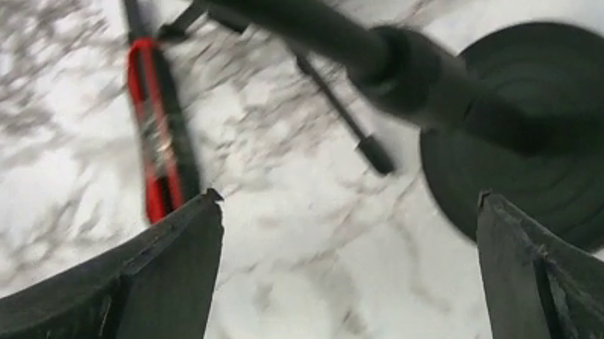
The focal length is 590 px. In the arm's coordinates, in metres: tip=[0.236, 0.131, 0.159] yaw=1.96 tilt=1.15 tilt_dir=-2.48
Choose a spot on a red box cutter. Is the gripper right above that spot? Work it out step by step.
Red box cutter: pixel (173, 181)
Spot straight below the gripper: (525, 228)
Offset right in the picture ≈ -0.209 m
Offset up in the picture ≈ 0.034 m
Picture right, in the arm's axes = (cos(yaw), sin(yaw)) = (cos(1.96), sin(1.96)) = (-0.379, 0.925)
Picture up, in the arm's axes = (-sin(yaw), cos(yaw)) = (-0.925, -0.379)
Move = offset right × picture right + offset up × picture up = -0.209 × (-0.379, 0.925) + 0.034 × (-0.925, -0.379) = (0.048, -0.206) m
Target = tip + move = (0.236, 0.131) + (0.048, -0.206) = (0.284, -0.075) m
Distance to move = √(0.048² + (-0.206)²) = 0.212 m
Lined up (within 0.02 m)? 0.212 ≥ 0.02, so no
